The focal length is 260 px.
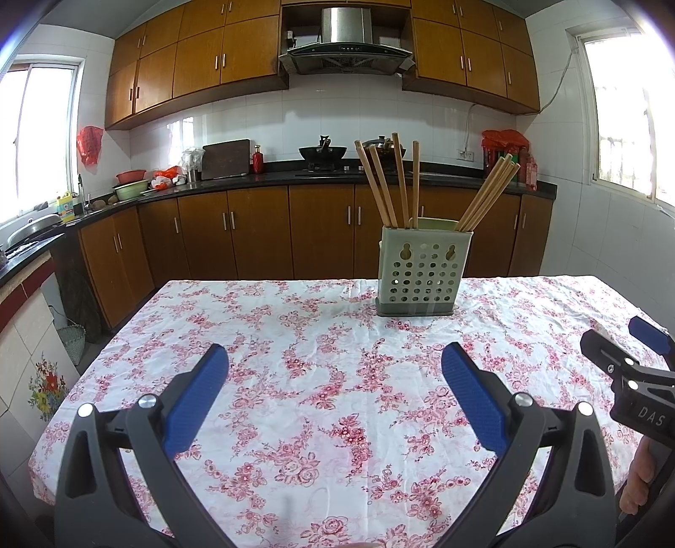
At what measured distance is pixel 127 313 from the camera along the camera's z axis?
4.019ft

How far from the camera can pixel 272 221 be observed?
1.38 m

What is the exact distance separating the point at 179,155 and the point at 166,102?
521mm

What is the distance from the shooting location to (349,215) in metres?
1.37

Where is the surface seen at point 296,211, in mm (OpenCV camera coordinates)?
(-212, -341, 1360)

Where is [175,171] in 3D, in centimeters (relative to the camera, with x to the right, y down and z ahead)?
(-126.3, -81.6, 164.7)

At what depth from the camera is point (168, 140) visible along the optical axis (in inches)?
62.61

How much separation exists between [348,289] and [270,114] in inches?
67.10

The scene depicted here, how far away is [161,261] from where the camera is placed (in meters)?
1.47

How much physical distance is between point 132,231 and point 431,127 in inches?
87.03

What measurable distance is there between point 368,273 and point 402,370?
126.2cm

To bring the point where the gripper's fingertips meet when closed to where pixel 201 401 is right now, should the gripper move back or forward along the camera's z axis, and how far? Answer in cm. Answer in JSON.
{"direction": "back", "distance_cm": 4.7}

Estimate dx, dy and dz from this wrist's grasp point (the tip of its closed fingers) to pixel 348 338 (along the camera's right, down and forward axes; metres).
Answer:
(0.017, 0.046, 0.196)

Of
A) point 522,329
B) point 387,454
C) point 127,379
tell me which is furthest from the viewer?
point 522,329

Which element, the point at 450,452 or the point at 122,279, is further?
the point at 122,279

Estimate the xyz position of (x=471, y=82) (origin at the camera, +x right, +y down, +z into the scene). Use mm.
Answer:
(886, -1253, 1164)

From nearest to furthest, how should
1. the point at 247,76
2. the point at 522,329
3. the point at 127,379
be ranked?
1. the point at 127,379
2. the point at 522,329
3. the point at 247,76

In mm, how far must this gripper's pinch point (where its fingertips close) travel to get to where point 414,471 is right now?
143

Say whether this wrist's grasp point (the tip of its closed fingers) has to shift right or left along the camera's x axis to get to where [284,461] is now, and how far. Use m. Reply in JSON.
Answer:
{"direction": "left", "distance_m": 0.042}

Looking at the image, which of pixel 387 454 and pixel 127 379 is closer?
pixel 387 454

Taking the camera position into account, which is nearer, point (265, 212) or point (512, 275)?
point (265, 212)

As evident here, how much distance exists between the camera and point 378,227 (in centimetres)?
140.4

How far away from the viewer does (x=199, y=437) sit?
180 mm

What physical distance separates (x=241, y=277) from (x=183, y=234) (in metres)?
0.47

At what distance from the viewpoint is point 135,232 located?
131.7 centimetres

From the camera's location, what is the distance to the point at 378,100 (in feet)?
5.04

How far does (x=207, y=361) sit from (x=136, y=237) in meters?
1.78
